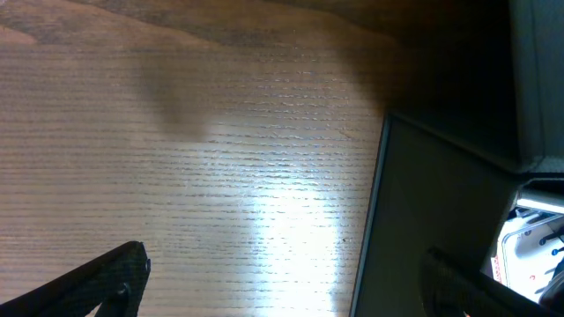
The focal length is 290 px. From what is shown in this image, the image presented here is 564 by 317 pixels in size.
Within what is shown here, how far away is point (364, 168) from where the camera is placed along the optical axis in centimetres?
15.5

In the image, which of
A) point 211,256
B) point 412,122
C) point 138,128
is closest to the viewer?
point 412,122

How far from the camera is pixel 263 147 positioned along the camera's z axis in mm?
147

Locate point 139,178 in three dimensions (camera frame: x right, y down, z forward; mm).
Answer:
(-76, 10, 150)

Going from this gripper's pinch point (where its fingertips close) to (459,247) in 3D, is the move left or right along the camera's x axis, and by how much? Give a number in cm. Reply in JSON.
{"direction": "right", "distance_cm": 5.7}

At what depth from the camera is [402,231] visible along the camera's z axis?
129mm

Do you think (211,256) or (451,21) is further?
(211,256)

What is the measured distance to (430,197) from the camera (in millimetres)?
107

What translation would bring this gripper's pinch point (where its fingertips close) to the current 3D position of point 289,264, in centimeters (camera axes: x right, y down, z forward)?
(0.4, 3.1, 8.0)

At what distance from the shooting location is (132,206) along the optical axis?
0.155 meters

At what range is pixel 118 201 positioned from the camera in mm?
154

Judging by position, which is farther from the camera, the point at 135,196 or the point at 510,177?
the point at 135,196

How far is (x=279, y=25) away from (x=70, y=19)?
90 mm

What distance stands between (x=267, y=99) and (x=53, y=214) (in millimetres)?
133

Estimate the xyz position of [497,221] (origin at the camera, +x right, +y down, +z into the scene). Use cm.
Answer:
(5.8, 1.7, 7.7)

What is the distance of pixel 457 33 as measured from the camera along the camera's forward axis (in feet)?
0.435

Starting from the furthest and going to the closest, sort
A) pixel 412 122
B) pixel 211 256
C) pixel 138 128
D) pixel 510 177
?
pixel 211 256 > pixel 138 128 > pixel 412 122 > pixel 510 177

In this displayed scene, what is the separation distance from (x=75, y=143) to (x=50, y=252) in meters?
0.072

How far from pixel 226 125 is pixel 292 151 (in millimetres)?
36

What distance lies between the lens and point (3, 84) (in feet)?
0.426

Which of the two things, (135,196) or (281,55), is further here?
(135,196)

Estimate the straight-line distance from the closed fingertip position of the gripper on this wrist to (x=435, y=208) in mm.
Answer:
59

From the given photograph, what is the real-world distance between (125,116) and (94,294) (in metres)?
0.092

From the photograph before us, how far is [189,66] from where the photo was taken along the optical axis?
13.2cm

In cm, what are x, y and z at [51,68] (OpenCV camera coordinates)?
(-10.6, -4.1, 12.9)

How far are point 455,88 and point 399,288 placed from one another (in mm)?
101

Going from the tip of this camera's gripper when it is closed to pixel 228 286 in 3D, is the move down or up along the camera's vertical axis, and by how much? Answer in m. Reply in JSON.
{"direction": "down", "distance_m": 0.047}
